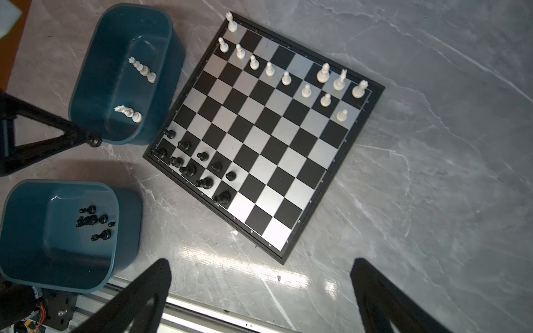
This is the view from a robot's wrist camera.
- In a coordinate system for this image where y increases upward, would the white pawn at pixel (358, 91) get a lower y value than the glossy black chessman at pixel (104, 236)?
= no
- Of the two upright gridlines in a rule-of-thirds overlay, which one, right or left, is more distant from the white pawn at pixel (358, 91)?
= left
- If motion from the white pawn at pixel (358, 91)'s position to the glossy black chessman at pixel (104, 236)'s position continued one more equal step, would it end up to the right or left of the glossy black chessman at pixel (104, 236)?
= left
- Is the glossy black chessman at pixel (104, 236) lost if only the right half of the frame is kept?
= yes
